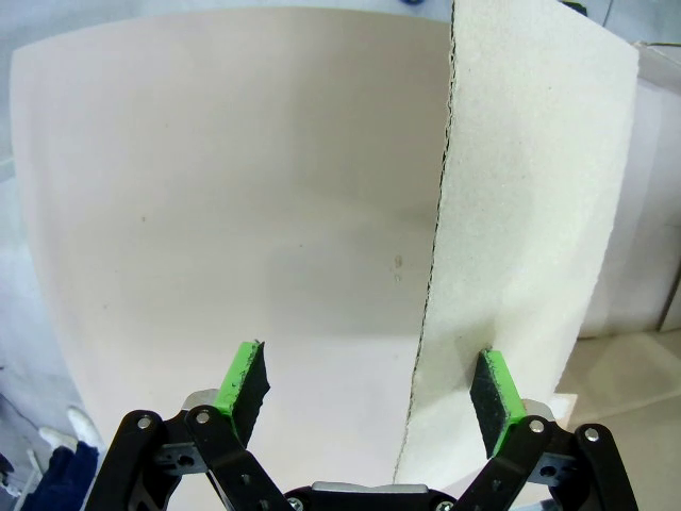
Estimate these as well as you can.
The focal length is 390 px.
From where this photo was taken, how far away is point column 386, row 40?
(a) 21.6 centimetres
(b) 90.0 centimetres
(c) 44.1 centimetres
a
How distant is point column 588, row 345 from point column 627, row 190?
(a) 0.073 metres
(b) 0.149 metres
b
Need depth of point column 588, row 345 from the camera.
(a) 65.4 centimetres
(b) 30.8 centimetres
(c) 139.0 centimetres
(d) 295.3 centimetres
b
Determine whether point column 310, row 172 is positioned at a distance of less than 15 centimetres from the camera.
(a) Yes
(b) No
b
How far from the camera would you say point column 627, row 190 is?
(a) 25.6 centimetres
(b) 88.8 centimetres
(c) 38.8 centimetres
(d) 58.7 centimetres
a
